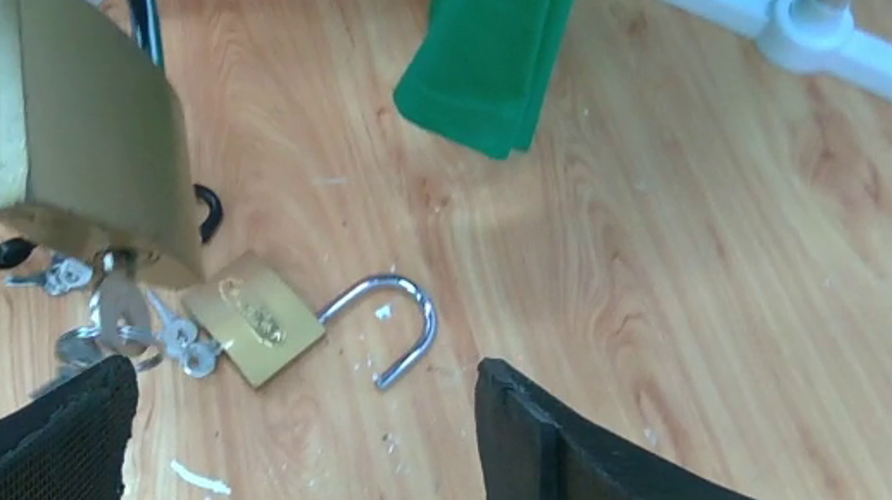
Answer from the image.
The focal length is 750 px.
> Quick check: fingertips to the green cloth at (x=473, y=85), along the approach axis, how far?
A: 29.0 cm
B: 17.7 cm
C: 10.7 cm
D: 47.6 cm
B
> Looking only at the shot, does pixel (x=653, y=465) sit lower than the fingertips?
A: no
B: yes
B
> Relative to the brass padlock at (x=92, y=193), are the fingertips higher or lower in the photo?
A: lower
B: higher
A
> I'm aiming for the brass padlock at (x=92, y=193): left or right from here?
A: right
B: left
B
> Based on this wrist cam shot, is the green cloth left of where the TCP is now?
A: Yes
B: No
B
